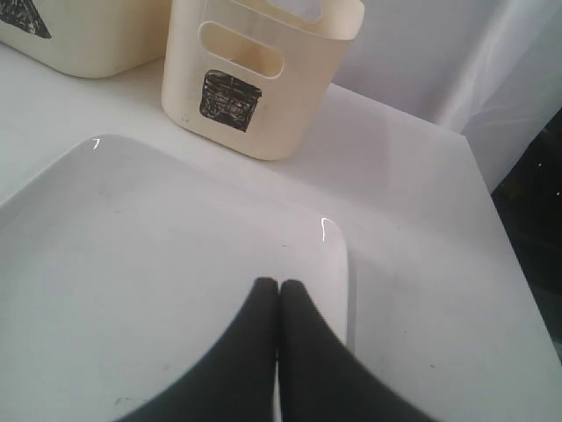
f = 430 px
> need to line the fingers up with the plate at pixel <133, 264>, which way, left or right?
Left.
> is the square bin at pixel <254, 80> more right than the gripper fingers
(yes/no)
No.
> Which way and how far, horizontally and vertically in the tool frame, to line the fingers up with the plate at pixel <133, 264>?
10.4 cm left, 8.6 cm down.
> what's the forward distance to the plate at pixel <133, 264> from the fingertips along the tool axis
17.7 cm.
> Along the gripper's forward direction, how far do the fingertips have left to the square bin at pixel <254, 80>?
31.6 cm.
